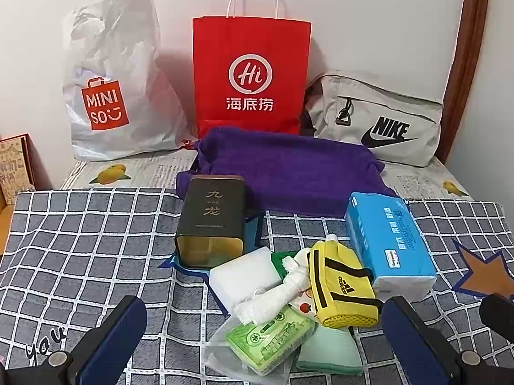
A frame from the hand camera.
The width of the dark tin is 7.9 cm.
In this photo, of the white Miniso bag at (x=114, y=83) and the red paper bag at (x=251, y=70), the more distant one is the red paper bag.
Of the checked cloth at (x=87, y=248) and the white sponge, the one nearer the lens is the white sponge.
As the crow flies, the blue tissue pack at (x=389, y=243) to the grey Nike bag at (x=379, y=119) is 35.3 cm.
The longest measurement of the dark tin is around 13.0 cm.
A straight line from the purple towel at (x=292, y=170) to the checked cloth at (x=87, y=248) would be 38.0 cm long.
